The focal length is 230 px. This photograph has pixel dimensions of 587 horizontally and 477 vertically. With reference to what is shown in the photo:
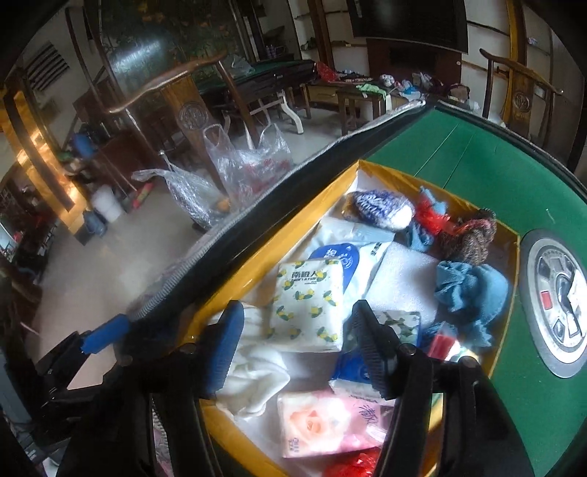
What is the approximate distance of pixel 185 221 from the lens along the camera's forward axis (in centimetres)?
156.0

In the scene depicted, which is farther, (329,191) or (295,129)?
(295,129)

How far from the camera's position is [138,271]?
1.380m

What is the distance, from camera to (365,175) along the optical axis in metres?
0.274

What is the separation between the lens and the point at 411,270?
0.192m

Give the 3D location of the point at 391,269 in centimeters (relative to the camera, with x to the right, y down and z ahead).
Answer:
(9.1, 2.0, 19.9)

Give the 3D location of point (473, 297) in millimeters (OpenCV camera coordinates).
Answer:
(148, 40, 140)

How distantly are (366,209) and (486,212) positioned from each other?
0.460 ft

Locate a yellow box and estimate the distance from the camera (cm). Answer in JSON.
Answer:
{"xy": [279, 235], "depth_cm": 22.1}

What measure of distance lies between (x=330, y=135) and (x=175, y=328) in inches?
81.02

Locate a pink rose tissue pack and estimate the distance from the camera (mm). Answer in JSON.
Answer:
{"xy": [319, 422], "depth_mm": 125}

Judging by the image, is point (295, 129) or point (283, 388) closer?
point (283, 388)

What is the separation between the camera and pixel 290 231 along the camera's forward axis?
0.756 ft

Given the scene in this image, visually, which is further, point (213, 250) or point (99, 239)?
point (99, 239)

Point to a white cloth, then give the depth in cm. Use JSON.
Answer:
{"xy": [253, 363], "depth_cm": 15.2}

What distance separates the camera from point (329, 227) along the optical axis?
9.59 inches

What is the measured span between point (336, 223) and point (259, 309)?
0.414ft

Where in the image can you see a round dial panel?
(558, 305)

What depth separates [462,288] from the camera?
0.493 feet

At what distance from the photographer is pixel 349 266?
0.205 meters

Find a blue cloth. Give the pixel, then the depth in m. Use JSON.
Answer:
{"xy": [470, 290], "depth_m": 0.144}

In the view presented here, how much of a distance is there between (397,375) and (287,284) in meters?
0.120
